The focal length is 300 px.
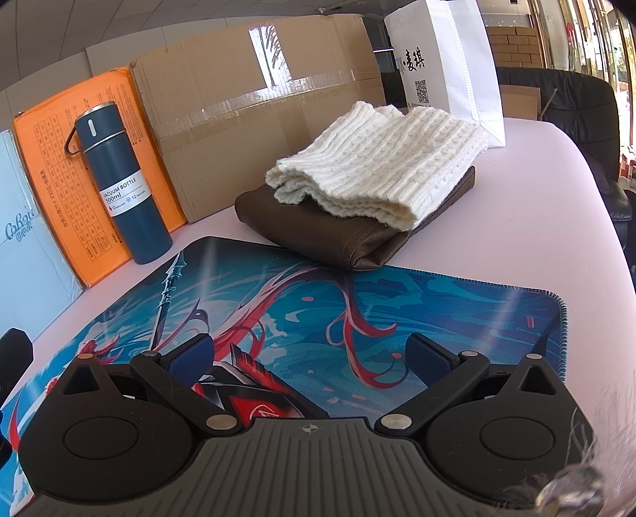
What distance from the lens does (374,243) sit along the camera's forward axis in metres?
0.22

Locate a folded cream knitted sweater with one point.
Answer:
[378,167]

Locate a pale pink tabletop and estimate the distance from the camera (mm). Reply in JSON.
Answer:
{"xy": [536, 222], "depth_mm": 212}

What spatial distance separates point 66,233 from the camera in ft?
1.05

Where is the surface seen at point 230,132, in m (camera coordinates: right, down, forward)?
(-0.119, -0.200, 0.409)

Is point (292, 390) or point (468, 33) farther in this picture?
point (468, 33)

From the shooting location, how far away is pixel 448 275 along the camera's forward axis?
0.20m

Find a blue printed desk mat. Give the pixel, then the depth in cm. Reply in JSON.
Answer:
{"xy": [397, 302], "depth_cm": 19.0}

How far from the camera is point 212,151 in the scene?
40.9 centimetres

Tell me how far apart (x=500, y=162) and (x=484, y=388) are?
394mm

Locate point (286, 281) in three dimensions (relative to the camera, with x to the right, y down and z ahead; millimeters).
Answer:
(-18, 14, 243)

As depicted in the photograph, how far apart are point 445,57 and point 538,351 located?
435 millimetres

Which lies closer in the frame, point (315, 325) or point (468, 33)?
point (315, 325)

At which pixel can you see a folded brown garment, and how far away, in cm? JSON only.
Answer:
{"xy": [341, 242], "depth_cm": 21.7}

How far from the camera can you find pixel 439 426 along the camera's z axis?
5.0 cm

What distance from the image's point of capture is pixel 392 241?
0.23m

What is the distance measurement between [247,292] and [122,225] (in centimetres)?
23.4

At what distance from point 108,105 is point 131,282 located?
0.23 m

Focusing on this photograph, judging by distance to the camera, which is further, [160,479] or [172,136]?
[172,136]

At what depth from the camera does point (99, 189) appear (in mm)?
315

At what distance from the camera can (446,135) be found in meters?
0.27
